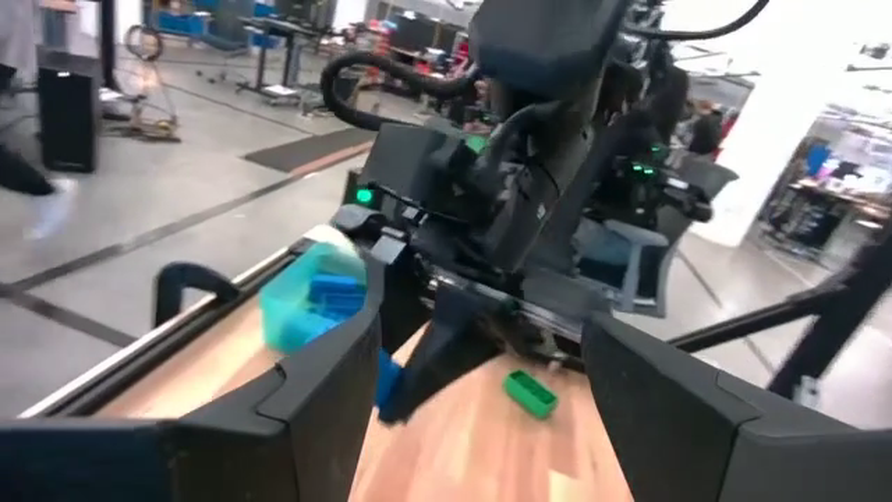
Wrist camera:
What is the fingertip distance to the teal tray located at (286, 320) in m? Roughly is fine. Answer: About 0.44 m
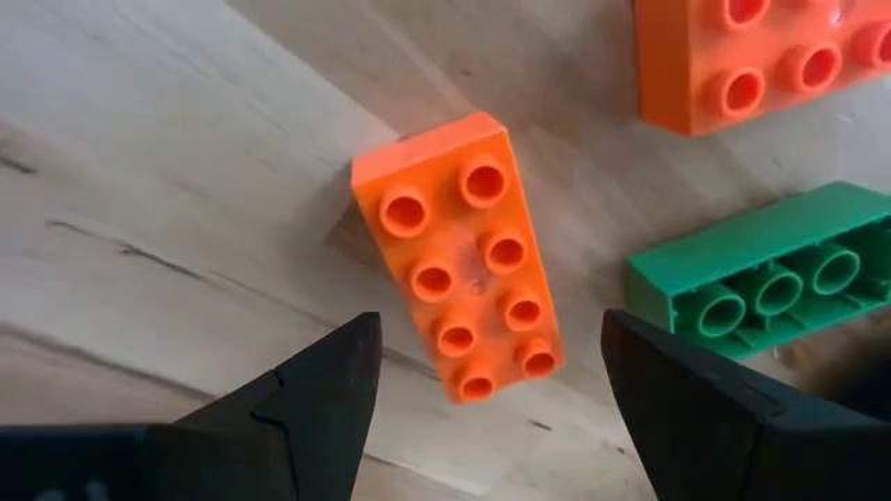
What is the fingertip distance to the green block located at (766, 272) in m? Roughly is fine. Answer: About 0.07 m
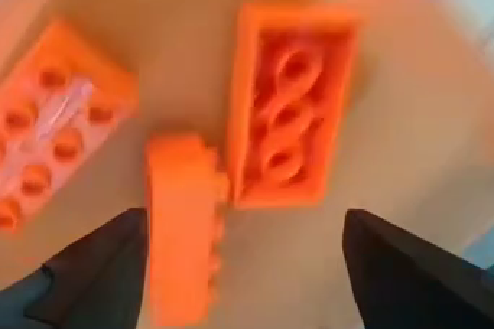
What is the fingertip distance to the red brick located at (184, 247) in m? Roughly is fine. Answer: About 0.05 m
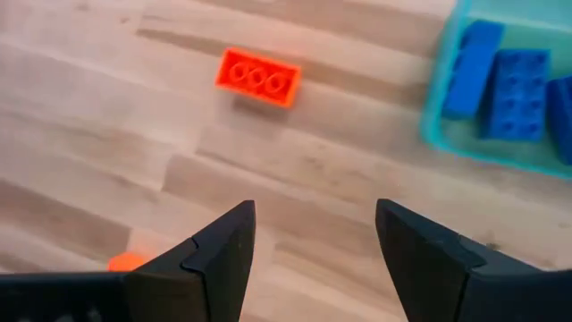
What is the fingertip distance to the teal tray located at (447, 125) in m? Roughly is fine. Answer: About 0.18 m
